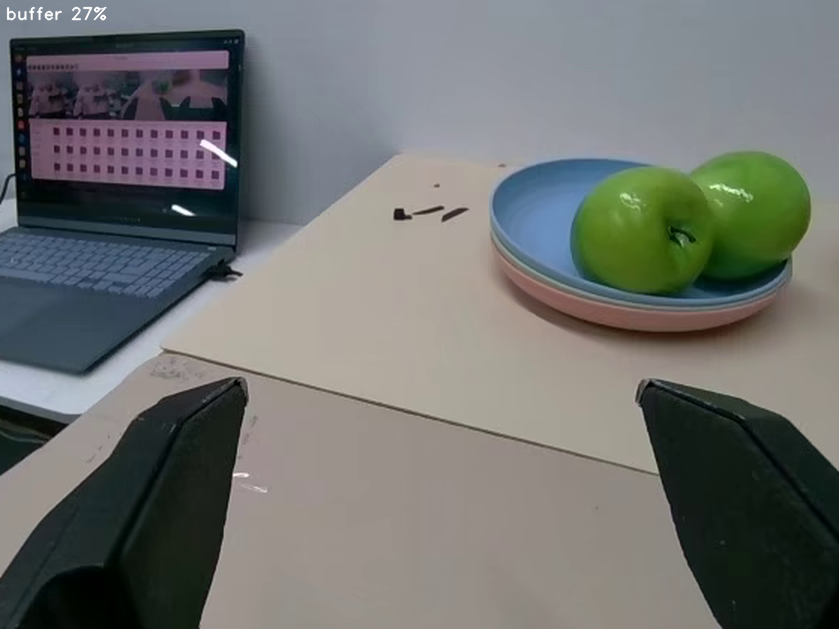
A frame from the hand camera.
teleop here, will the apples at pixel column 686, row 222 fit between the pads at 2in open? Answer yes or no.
No

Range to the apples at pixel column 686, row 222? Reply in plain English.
Approximately 12.4in.

